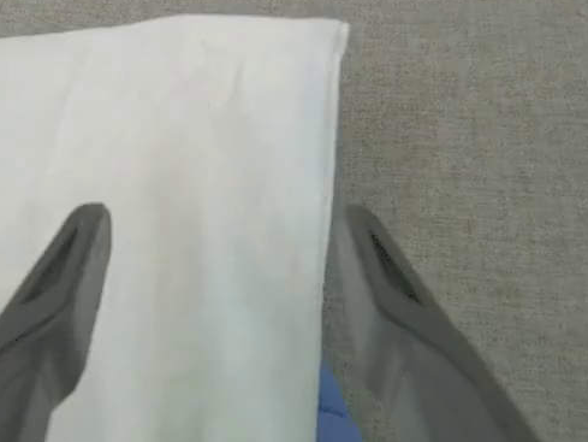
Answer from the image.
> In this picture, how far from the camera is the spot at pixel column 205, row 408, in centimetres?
about 13.7 centimetres
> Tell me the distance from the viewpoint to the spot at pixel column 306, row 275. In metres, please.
about 0.142 metres
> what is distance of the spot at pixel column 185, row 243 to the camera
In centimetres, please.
about 14.8 centimetres
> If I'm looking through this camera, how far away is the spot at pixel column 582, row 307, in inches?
about 6.5 inches
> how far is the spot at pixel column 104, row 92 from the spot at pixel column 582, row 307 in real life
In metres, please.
about 0.144 metres
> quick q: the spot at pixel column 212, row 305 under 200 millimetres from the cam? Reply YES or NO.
YES
